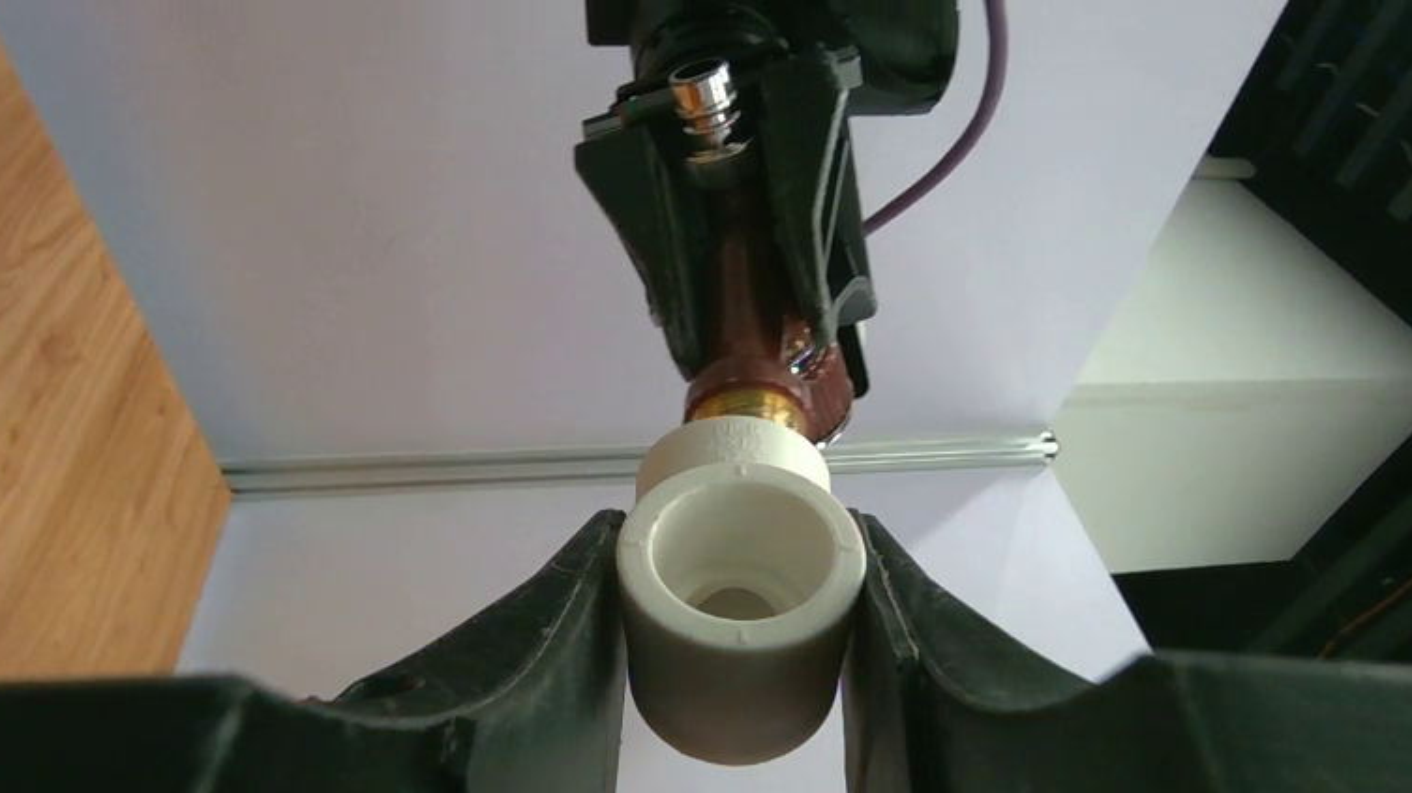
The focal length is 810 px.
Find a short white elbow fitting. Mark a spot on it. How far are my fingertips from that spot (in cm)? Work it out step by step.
Where the fingertips would meet: at (700, 542), depth ~ 14.9 cm
Short white elbow fitting: at (743, 557), depth ~ 13.3 cm
Forward = object depth - fingertip depth = 13.3 - 14.9 = -1.6 cm
Right of the fingertips ~ 0.8 cm
Down from the fingertips ~ 0.0 cm
Straight-line distance = sqrt(forward**2 + right**2 + down**2) = sqrt((-1.6)**2 + 0.8**2 + 0.0**2) = 1.8 cm
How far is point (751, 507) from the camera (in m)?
0.129
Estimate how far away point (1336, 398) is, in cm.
146.6
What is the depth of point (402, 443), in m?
0.855
